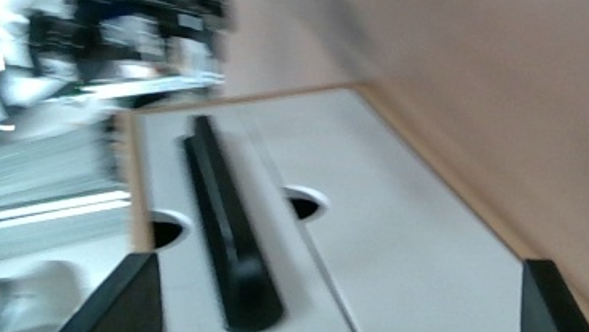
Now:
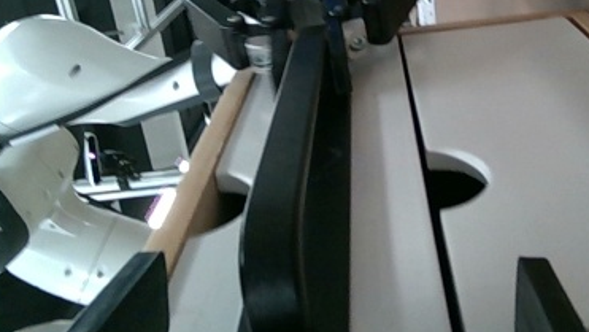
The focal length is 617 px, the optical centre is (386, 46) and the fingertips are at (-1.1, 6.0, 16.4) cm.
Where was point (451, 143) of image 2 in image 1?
[298, 182]
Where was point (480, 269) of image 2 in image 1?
[334, 250]
